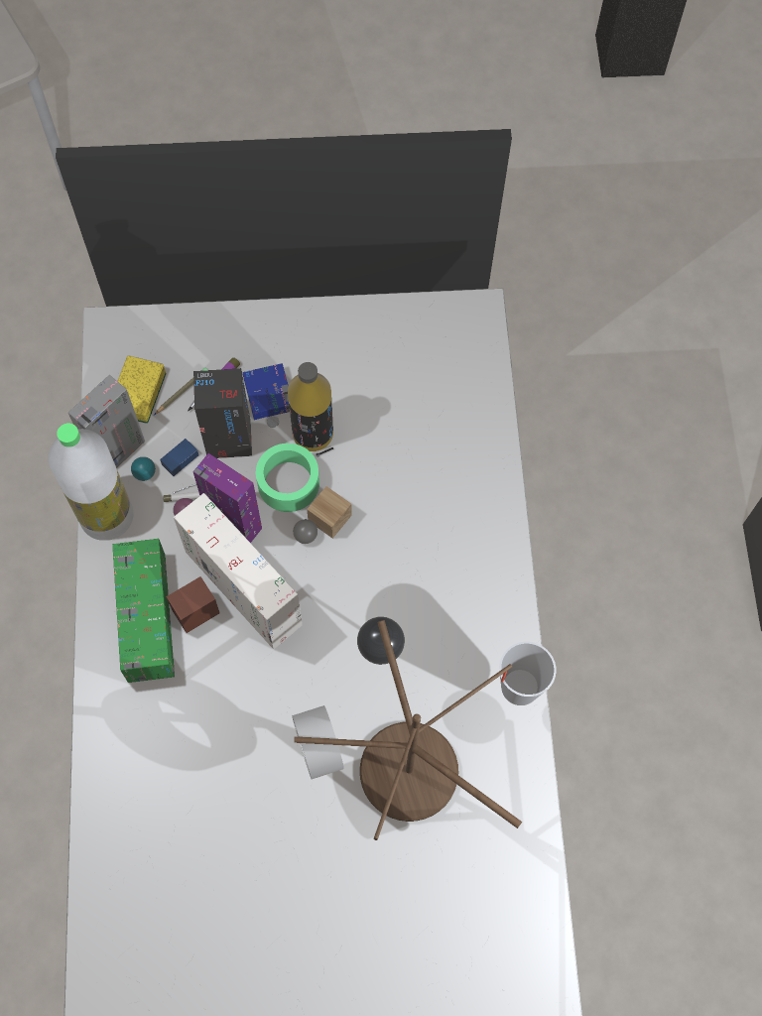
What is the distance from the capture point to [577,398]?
10.901 ft

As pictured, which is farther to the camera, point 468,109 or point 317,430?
point 468,109

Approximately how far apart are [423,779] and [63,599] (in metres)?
1.35

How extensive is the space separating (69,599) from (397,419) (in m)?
1.17

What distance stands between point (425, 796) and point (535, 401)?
149.4 centimetres

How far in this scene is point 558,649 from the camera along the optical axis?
3.08m

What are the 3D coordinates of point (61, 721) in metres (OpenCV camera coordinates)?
(-0.707, 0.472, 3.006)

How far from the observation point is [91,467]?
1972 millimetres

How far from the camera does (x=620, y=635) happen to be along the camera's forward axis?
3094mm

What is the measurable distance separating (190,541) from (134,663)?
20.1 centimetres

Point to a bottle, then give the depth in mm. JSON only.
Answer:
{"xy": [90, 482], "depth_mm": 1989}

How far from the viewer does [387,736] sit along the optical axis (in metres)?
2.06

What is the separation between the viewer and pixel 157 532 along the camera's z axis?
220.1 centimetres

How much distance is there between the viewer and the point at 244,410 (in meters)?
2.12

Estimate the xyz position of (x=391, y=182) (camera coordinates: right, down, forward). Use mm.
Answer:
(18, -563, 2348)

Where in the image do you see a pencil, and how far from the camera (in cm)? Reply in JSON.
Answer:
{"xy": [177, 394], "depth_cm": 228.6}

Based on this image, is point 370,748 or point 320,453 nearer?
point 370,748

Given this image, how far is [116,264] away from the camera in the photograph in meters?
2.53

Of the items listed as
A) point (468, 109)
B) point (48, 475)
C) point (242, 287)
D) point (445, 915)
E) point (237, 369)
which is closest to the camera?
point (445, 915)
